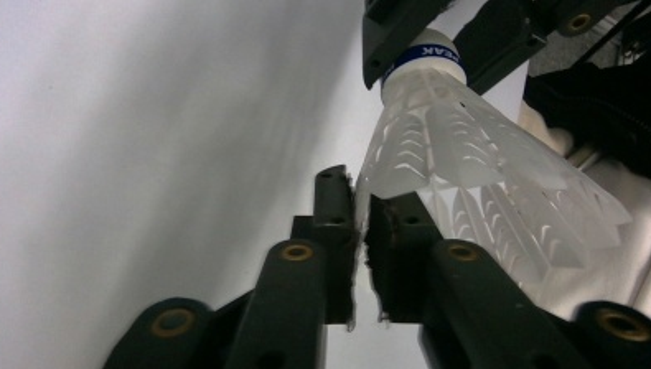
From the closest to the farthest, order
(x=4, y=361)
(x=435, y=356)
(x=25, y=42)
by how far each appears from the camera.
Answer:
(x=435, y=356) → (x=4, y=361) → (x=25, y=42)

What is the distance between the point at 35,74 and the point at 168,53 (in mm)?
62

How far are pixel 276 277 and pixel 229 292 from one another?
125mm

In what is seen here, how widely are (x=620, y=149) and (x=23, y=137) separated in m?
0.410

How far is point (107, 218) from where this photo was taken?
0.170 meters

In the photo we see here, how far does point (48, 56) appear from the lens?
0.572 ft

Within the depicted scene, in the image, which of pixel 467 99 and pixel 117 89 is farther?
pixel 117 89

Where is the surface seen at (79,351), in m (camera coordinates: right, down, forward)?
(-0.110, 0.075, 0.159)

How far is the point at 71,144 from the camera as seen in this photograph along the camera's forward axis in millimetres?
171

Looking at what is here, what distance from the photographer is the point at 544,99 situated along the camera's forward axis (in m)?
0.323

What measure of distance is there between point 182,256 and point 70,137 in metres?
0.079

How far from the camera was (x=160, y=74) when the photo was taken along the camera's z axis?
0.188 m

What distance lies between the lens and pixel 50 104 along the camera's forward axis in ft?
0.562

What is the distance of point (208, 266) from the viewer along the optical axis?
7.07 inches

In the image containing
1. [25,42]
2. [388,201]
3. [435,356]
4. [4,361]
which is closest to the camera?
[435,356]

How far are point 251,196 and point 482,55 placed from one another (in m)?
0.128

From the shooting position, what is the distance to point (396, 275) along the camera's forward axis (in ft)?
0.265

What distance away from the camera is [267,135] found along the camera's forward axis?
19.8cm

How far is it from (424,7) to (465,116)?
3.0cm

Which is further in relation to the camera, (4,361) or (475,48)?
(4,361)

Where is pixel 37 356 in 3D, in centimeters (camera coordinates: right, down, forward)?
(-12.6, 7.5, 15.5)

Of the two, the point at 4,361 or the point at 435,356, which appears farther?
the point at 4,361

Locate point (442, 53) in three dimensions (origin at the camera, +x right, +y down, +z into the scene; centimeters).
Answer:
(3.3, -3.7, 10.2)
